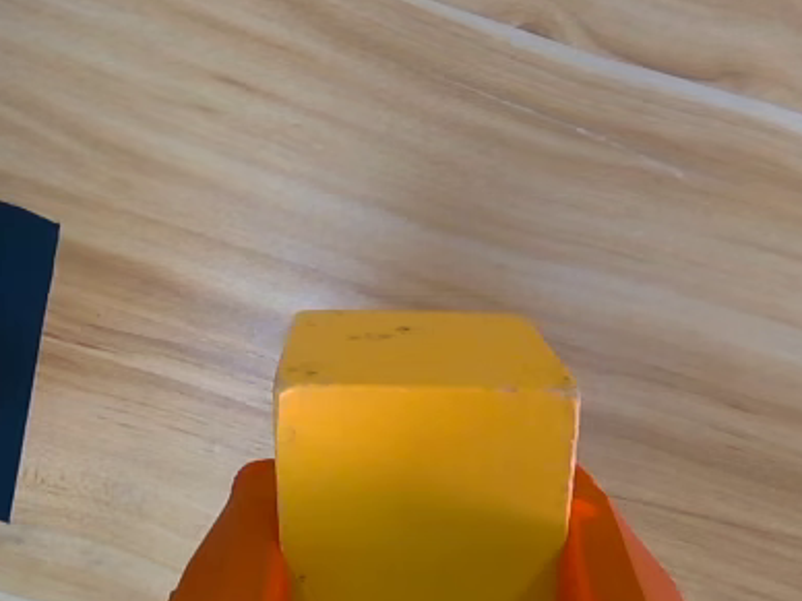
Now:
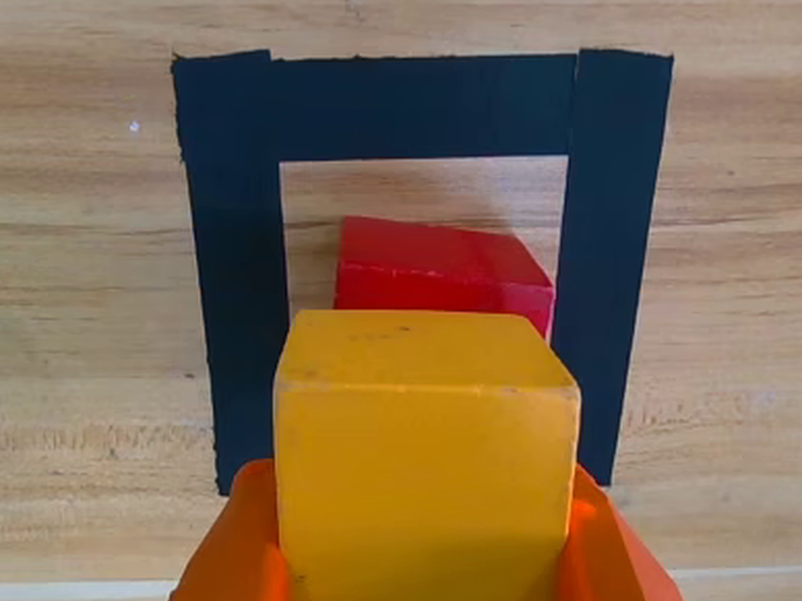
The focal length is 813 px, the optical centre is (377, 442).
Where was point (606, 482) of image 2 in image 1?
[7, 519]
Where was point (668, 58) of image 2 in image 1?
[56, 225]
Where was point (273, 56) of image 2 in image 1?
out of view
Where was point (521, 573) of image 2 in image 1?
moved
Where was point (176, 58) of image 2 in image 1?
out of view
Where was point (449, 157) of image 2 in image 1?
out of view
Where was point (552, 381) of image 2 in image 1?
moved
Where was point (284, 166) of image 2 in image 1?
out of view
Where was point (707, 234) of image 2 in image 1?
[82, 353]
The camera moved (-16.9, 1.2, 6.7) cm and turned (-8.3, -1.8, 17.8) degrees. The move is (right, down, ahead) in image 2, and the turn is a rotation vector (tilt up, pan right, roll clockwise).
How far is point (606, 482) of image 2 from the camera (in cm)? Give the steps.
Same point in image 1: (7, 519)
Lens distortion: small
With the camera's turn undone = (7, 519) rotated by (8.3, 1.8, -17.8) degrees = (64, 505)
Parallax in x = 64 - 606 = -542 px
Pixels from centre = 64 - 377 = -313 px
Depth = (focal length * move right - pixels from centre * move ahead) / parallax = (813 * (-16.9) - (-313) * 6.7) / (-542) = (-13739.7 - (-2097.1)) / (-542) = -11642.6 / (-542) = 21.5 cm
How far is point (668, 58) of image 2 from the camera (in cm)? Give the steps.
Same point in image 1: (56, 225)
Lens distortion: small
With the camera's turn undone = (56, 225) rotated by (8.3, 1.8, -17.8) degrees = (2, 209)
Parallax in x = 2 - 668 = -666 px
Pixels from centre = 2 - 377 = -375 px
Depth = (focal length * move right - pixels from centre * move ahead) / parallax = (813 * (-16.9) - (-375) * 6.7) / (-666) = (-13739.7 - (-2512.5)) / (-666) = -11227.2 / (-666) = 16.9 cm
